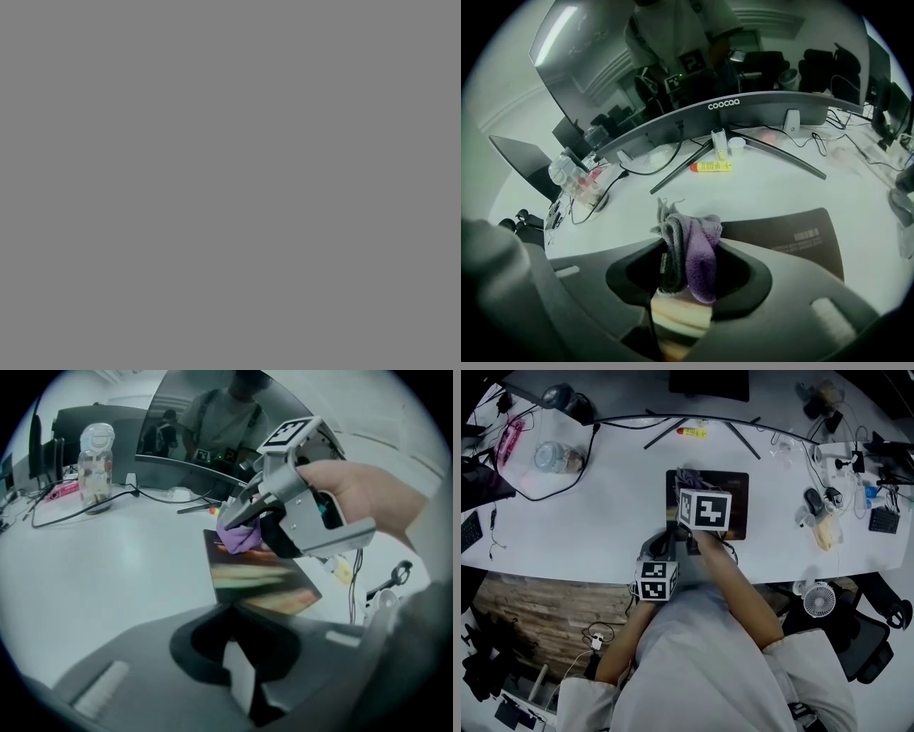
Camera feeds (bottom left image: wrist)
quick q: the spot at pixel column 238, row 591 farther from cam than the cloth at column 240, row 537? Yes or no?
No

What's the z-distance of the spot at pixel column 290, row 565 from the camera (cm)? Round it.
24

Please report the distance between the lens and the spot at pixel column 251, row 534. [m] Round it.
0.17

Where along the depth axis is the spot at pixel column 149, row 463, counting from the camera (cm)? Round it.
25

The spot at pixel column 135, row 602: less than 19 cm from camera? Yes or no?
Yes

